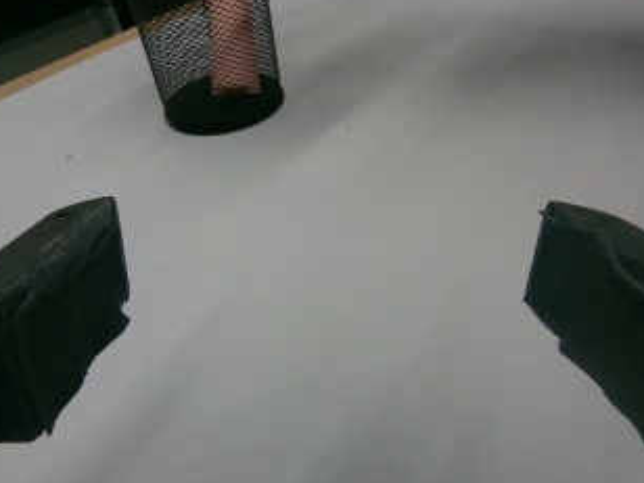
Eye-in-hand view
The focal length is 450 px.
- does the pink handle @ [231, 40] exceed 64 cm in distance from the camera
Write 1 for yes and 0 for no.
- 0
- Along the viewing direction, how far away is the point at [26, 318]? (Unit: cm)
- I'd estimate 6 cm.
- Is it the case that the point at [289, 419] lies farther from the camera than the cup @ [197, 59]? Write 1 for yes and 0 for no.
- 0
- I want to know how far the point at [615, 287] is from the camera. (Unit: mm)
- The depth is 71 mm.
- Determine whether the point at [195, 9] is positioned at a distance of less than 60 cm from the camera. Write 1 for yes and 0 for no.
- 1
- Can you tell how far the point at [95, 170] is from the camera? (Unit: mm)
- Roughly 264 mm from the viewpoint.
